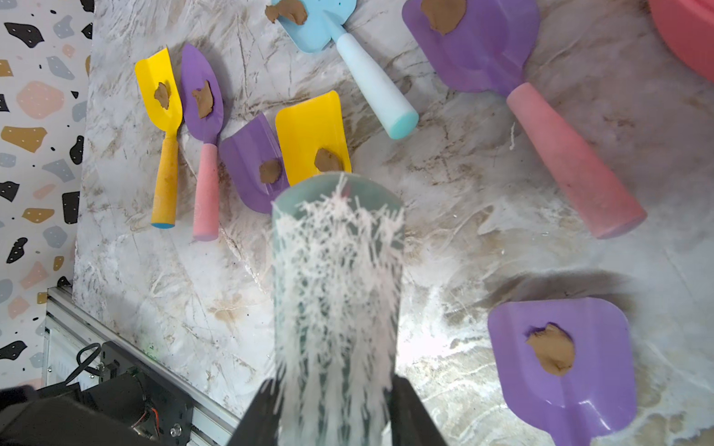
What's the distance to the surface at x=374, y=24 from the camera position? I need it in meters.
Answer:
0.266
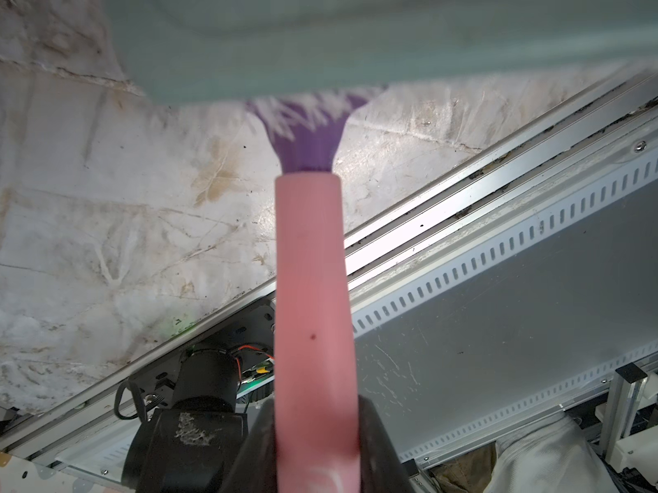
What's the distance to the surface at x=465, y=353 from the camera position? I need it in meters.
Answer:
0.400
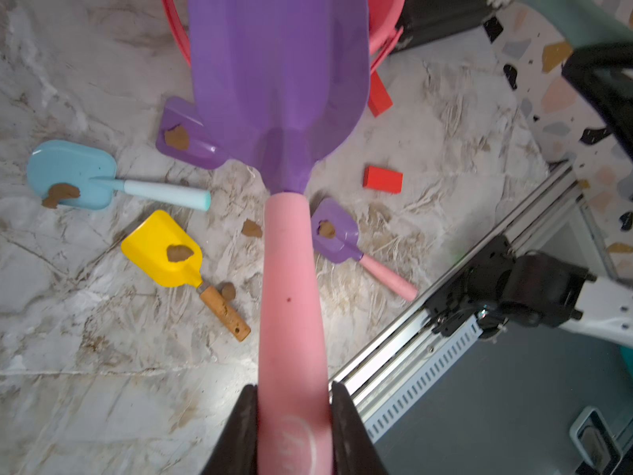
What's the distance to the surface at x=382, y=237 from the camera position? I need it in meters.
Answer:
0.440
